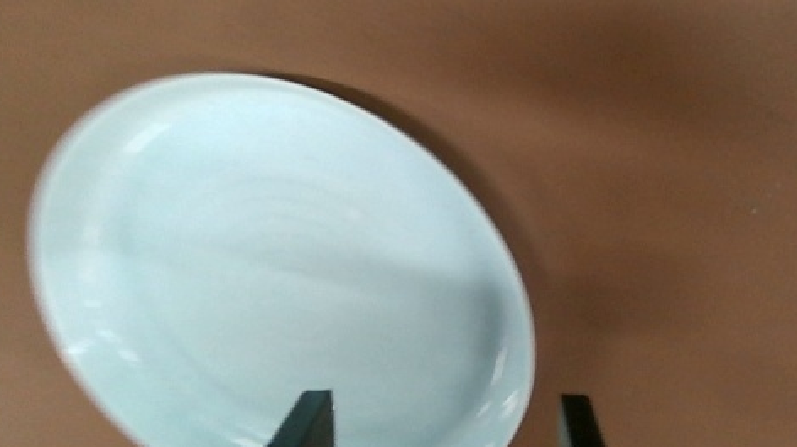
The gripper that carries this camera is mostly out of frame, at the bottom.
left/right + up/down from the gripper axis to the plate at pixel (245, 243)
Left: 7.9 centimeters, up: 3.2 centimeters.
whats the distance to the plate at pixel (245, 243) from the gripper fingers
11.7 centimeters.
